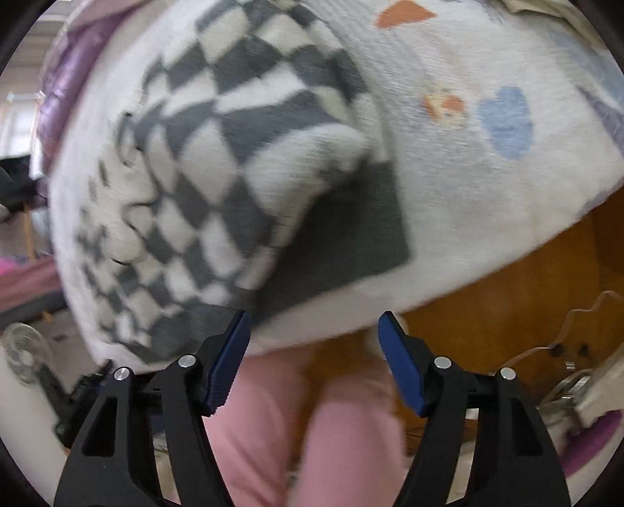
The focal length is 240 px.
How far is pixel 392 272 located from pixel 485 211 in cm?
9.9

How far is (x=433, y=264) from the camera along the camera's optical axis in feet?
0.621

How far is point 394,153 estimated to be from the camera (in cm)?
17.6

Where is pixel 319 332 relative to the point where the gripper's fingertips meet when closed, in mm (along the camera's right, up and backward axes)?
(8, -46, -118)

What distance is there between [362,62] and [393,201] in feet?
0.445

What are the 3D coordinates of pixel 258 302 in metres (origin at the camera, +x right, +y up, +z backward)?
(-0.055, -0.050, -0.244)

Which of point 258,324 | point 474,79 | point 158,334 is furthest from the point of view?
point 158,334

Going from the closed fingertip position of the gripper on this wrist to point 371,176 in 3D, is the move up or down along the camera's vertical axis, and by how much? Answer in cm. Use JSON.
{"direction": "up", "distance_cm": 9.8}

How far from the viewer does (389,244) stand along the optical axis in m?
0.184

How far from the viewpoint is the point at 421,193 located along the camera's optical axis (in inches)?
6.93

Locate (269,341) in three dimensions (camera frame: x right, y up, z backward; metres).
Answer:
(-0.050, -0.102, -0.270)

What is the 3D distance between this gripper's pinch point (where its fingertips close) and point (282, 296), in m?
0.108

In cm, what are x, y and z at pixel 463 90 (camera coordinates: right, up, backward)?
(13.2, 14.3, -14.1)

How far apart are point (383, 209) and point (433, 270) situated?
0.072 meters

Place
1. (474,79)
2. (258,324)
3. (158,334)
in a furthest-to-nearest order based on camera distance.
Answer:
(158,334) → (258,324) → (474,79)

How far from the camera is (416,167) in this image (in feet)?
0.566

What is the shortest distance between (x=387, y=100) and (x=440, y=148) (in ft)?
0.198

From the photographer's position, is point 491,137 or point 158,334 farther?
point 158,334

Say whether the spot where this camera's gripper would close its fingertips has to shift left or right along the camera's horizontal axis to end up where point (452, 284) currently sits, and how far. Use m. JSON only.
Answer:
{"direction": "right", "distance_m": 0.127}

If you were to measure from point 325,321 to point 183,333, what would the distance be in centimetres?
21.0

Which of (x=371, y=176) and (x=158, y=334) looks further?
(x=158, y=334)

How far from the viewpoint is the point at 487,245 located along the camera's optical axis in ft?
0.558

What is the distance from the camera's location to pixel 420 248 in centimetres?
18.8

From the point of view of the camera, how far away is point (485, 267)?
179 millimetres

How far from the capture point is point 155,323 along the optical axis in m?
0.317

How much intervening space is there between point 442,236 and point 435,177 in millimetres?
49
